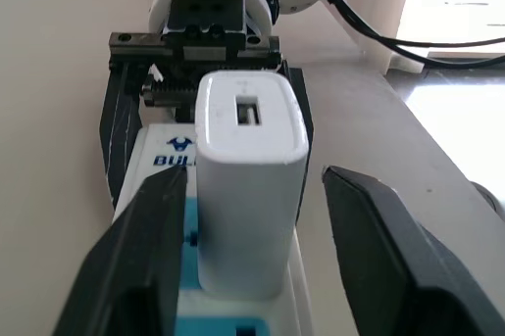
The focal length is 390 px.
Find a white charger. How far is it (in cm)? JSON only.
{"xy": [250, 178], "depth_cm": 8.2}
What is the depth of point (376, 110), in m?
0.245
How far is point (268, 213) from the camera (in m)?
0.086
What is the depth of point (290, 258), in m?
0.110
